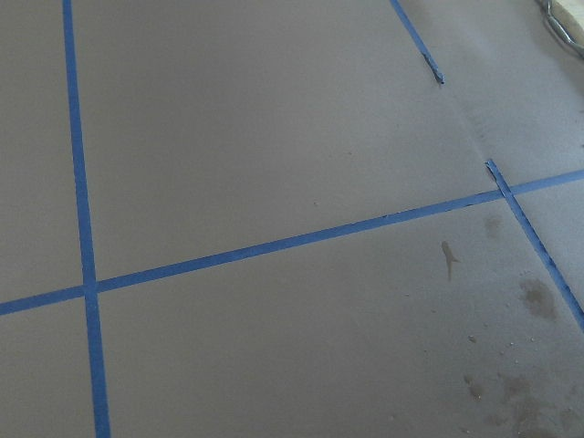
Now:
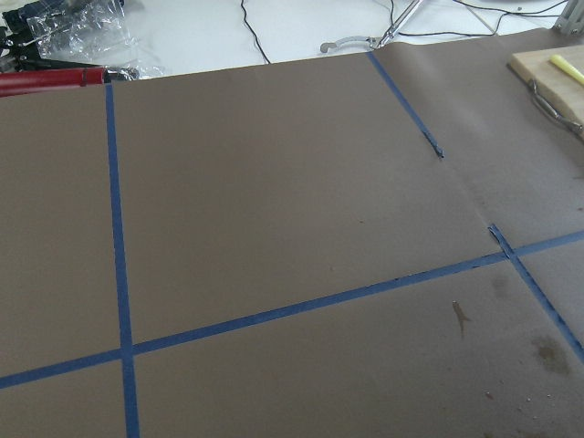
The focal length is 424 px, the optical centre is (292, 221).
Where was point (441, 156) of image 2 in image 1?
[441, 82]
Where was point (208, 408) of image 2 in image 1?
[179, 348]
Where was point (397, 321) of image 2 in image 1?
[382, 261]
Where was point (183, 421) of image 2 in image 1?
[153, 361]
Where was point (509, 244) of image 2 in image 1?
[506, 181]
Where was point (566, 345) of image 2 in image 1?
[555, 289]
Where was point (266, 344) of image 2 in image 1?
[242, 283]
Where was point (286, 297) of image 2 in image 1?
[264, 233]
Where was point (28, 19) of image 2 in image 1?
out of view
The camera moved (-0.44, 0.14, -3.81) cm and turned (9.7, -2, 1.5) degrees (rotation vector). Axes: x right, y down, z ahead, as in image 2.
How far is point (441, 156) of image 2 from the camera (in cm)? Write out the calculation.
Same point in image 1: (441, 82)
Lens distortion: small
Without the rotation = (441, 82) rotated by (-9.7, 2, -1.5) degrees = (449, 153)
Shift in x = 449 - 441 = 8 px, too small to triangulate
Depth ≈ 54.7 cm
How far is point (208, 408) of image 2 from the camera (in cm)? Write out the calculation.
Same point in image 1: (179, 348)
Lens distortion: small
Without the rotation = (179, 348) rotated by (-9.7, 2, -1.5) degrees = (192, 433)
Shift in y = 433 - 408 = 25 px
Pixels from centre = 433 - 221 = 212 px
Depth = (focal length × move down - pixels from centre × move ahead) / shift = (424 × 0.14 - 212 × (-3.81)) / 25 = (59.36 - (-807.72)) / 25 = 867.08 / 25 = 34.7 cm
